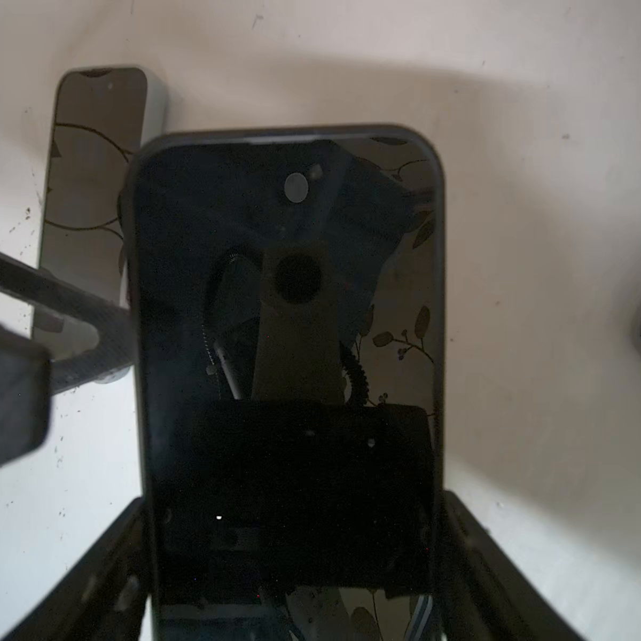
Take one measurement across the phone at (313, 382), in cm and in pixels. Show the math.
True size ≈ 7.4 cm
Edges: (136, 387), (442, 380)
Size in the image = √((442 - 136)² + (387 - 380)²) = 306 px
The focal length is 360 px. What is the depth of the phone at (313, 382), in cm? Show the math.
Distance from the camera = focal length · true size / size in the image = 360 · 7.4 / 306 = 8.7 cm
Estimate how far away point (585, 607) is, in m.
0.111
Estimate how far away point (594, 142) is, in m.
0.110
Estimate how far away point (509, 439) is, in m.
0.119
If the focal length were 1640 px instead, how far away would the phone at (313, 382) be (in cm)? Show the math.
Distance from the camera = focal length · true size / size in the image = 1640 · 7.4 / 306 = 39.7 cm
